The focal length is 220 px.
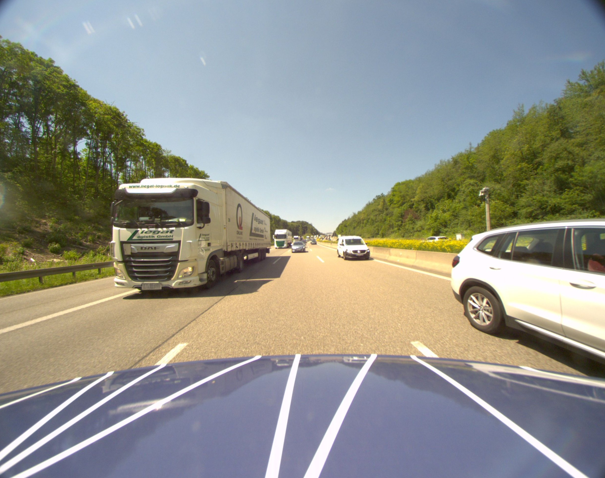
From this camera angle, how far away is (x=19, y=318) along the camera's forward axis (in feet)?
17.2

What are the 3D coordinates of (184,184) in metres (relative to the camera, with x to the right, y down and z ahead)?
(-3.65, -1.65, 6.83)

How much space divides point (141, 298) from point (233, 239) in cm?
413

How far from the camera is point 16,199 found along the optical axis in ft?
88.5

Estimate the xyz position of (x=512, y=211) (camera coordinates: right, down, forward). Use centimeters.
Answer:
(3456, -443, 3781)

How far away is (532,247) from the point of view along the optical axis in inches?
127

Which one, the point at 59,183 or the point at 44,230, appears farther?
the point at 59,183

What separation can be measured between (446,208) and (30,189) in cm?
8157

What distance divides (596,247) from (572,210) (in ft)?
140

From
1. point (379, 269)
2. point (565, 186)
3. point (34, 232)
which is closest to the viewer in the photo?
point (379, 269)

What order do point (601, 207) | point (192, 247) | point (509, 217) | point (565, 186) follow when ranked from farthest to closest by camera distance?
point (509, 217), point (565, 186), point (601, 207), point (192, 247)

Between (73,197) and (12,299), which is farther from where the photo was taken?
(73,197)

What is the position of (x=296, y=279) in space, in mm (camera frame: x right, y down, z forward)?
(-265, 1707, 9363)

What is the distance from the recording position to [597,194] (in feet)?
92.0

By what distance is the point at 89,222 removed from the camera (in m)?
30.7

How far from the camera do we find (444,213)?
5928 cm

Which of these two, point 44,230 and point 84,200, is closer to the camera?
point 44,230

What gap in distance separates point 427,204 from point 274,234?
59.8 metres

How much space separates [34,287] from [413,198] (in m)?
88.2

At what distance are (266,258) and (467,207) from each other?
173 ft

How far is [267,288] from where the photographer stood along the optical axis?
25.9ft

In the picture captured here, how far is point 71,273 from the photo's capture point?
9.80 m

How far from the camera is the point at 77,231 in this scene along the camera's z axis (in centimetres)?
2589
